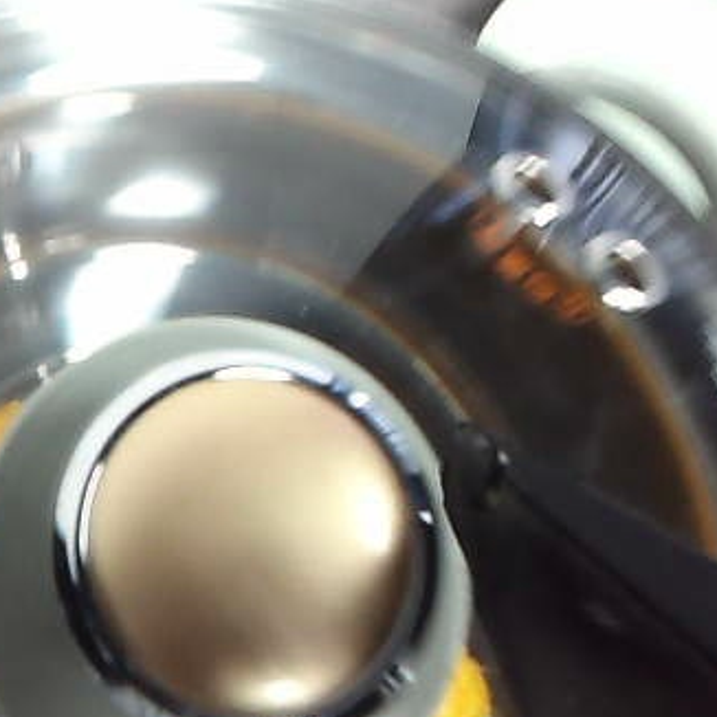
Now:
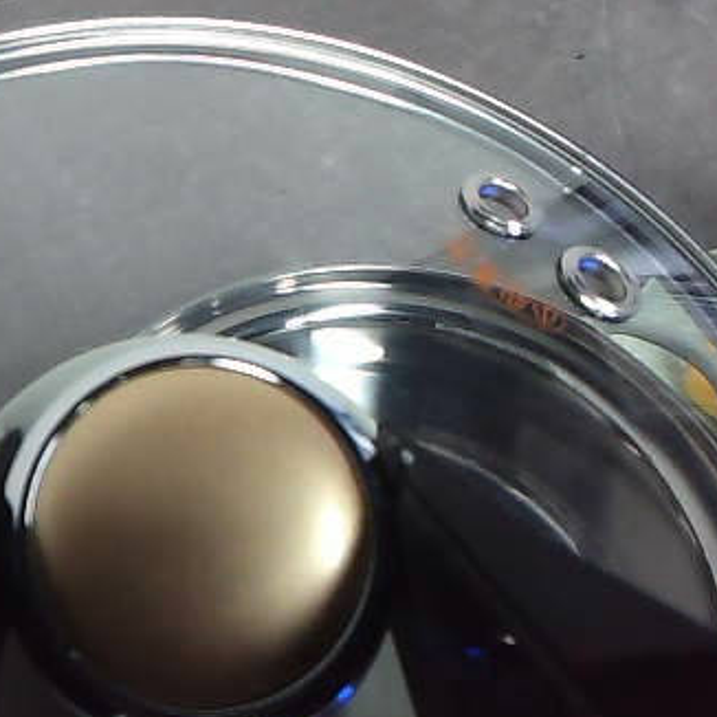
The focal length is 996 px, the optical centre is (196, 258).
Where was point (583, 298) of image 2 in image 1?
moved
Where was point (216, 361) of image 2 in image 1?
moved
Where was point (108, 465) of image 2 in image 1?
moved
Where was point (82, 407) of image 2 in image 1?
moved
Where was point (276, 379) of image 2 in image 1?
moved
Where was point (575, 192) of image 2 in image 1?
moved
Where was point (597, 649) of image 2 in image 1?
on the gripper
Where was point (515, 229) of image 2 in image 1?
moved
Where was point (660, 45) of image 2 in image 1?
out of view
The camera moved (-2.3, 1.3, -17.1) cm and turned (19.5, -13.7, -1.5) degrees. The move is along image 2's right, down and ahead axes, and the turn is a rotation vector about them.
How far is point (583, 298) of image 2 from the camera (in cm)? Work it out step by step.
Same point in image 1: it moved, so can't triangulate
Estimated depth ≈ 17.7 cm
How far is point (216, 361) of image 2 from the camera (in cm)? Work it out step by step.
Same point in image 1: it moved, so can't triangulate
Estimated depth ≈ 11.6 cm
